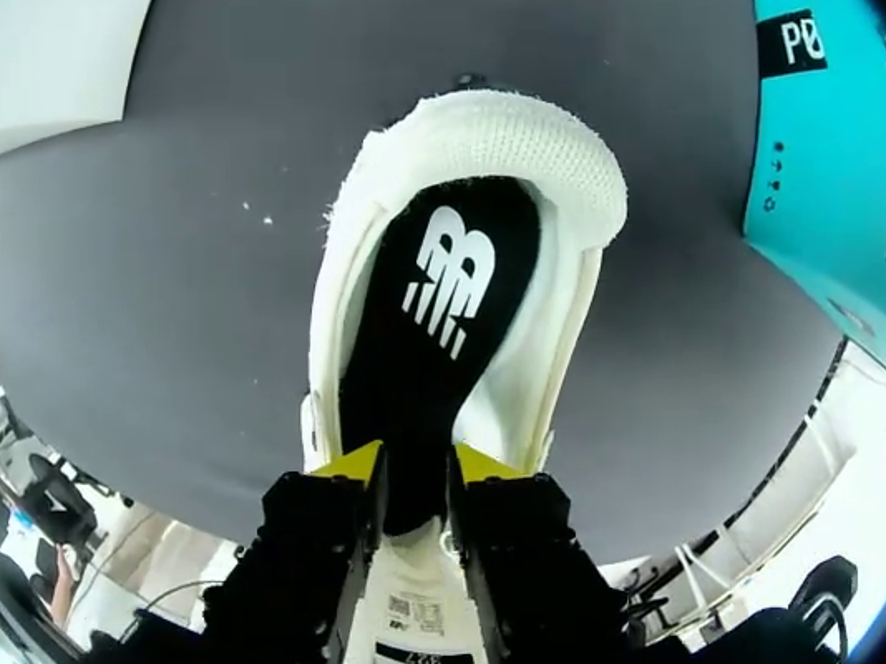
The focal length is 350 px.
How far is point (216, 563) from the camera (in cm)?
92.4
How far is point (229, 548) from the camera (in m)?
1.033
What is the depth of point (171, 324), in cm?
18.3
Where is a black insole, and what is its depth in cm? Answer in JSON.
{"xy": [458, 254], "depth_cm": 12.8}
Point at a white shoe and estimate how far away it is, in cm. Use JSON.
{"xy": [477, 213], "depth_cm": 12.1}
